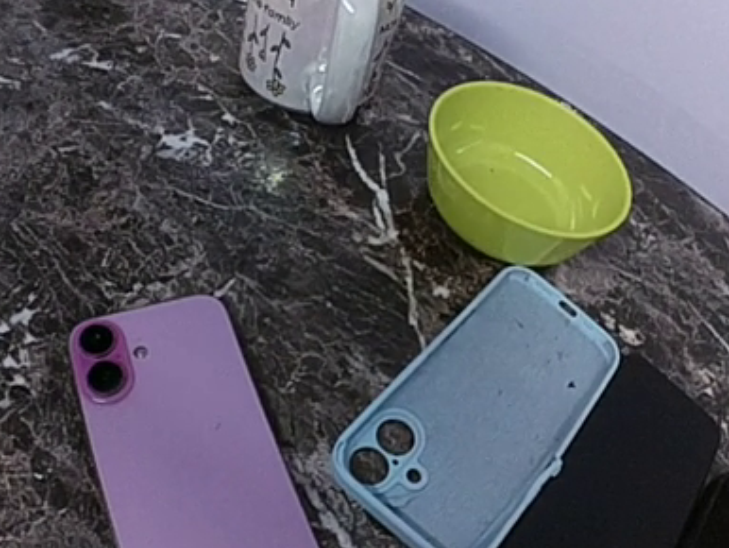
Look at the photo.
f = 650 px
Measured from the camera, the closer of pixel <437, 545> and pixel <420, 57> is pixel <437, 545>.
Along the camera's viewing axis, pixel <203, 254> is 296 millimetres out.
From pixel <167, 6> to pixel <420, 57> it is 182 millimetres.
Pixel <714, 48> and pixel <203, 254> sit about 373 millimetres from each other.
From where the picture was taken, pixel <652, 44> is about 425 millimetres away.
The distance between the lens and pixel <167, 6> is 416 millimetres.
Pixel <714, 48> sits 398 millimetres from the camera.
